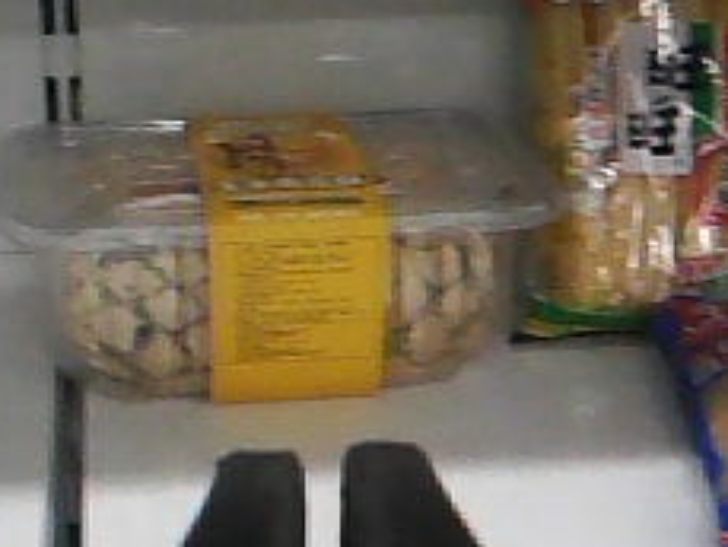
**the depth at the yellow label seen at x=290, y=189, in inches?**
25.9

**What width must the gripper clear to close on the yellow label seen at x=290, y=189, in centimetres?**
7.2

